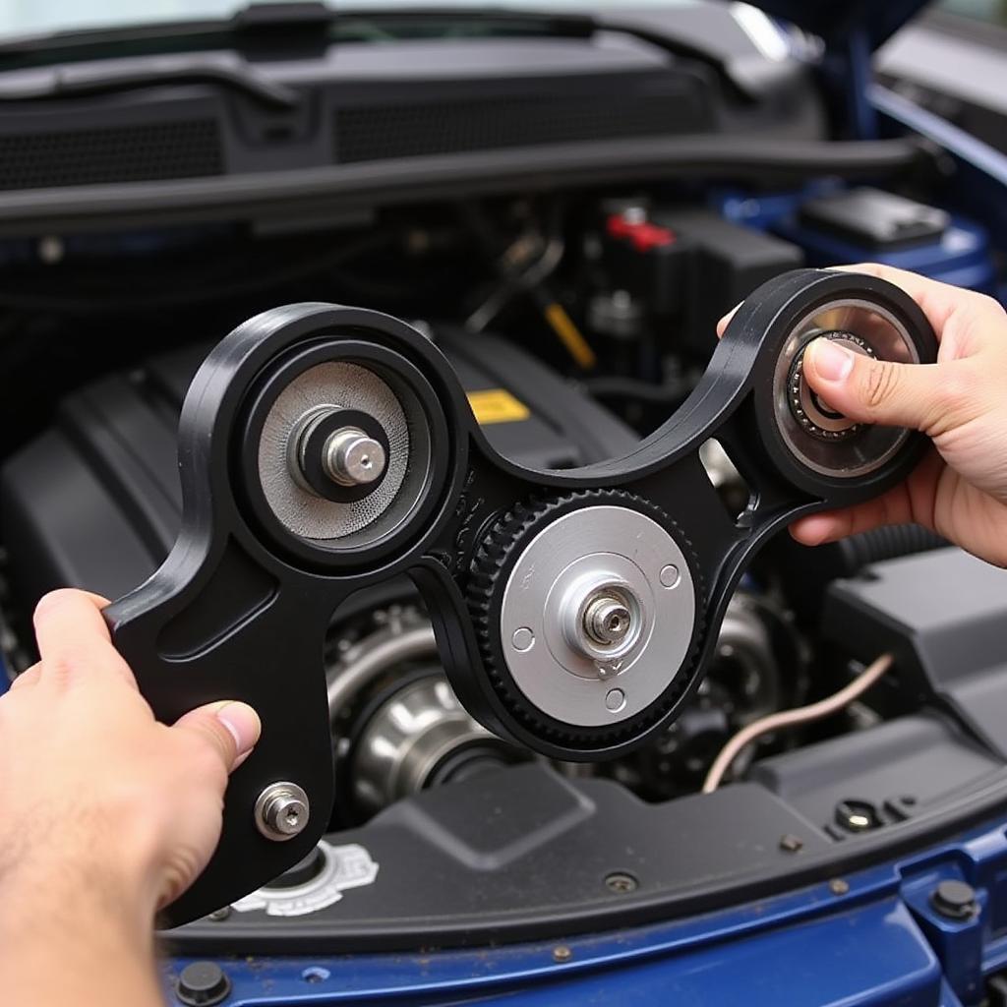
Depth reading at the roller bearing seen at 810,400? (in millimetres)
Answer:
Depth: 826 mm.
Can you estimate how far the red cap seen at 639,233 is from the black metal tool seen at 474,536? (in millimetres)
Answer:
About 492 mm apart.
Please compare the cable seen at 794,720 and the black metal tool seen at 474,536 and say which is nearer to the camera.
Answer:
Closer: the black metal tool
